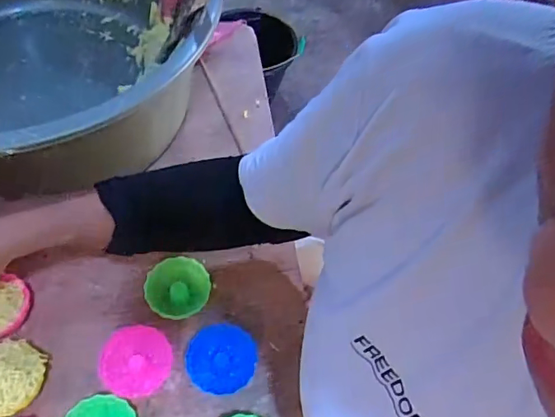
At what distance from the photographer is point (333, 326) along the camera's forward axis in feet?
0.974

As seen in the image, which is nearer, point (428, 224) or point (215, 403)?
point (428, 224)

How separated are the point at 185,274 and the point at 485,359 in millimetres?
312

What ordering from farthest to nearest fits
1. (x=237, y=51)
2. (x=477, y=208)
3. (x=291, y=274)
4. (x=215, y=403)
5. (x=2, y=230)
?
(x=237, y=51)
(x=291, y=274)
(x=215, y=403)
(x=2, y=230)
(x=477, y=208)

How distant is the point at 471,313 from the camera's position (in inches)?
9.19

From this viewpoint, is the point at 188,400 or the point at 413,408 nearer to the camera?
the point at 413,408

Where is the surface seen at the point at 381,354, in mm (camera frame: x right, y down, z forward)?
(57, 80, 272)

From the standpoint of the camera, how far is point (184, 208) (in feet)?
1.421

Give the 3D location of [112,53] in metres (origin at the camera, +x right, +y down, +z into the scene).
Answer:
(-0.214, -0.201, 0.646)

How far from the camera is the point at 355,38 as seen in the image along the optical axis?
1.914m

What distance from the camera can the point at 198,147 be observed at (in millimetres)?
593

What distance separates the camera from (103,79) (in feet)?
2.046

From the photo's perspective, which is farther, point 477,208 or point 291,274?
point 291,274

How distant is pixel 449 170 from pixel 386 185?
32 millimetres

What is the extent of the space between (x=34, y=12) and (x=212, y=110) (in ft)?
0.917

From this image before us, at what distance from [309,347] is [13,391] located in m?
0.251

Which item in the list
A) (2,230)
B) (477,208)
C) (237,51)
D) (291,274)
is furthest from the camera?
(237,51)

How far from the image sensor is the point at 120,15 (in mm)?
675

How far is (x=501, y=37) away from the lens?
209mm

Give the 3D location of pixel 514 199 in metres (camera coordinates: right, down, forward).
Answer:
(0.101, -0.004, 0.212)

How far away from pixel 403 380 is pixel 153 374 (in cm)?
24.8

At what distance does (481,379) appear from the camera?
0.239m

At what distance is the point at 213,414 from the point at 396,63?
0.335 m
